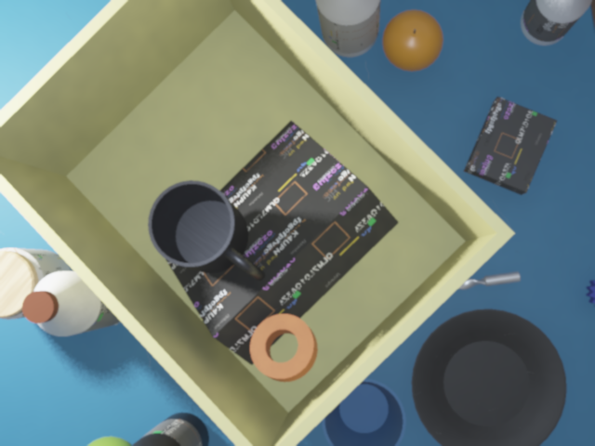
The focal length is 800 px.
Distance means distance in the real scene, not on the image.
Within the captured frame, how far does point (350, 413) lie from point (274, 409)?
0.303ft

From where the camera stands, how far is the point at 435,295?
0.69 m

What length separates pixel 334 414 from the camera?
2.865ft

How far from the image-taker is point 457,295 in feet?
2.95

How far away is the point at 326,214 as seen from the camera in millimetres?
760

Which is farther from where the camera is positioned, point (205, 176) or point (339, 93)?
point (205, 176)

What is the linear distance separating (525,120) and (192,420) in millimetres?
496

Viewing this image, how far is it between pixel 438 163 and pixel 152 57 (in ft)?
1.15

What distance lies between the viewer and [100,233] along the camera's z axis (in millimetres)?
856

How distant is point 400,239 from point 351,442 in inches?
9.08

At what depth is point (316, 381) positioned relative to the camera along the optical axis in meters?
0.91

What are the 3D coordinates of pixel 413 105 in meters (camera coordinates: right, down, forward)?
(0.133, -0.135, 0.916)

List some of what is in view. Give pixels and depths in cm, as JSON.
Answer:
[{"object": "box", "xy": [510, 146], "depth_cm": 87.4}, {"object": "plate", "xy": [488, 381], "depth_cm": 88.8}, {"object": "mug", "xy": [200, 229], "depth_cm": 79.7}, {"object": "bottle", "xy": [66, 306], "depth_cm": 76.1}]

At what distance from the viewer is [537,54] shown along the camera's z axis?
907mm

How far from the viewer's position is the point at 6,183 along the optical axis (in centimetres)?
72.3

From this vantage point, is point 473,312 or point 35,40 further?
point 35,40

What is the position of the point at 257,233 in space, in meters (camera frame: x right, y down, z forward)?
(-0.041, 0.011, 0.803)

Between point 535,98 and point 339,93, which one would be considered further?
point 535,98
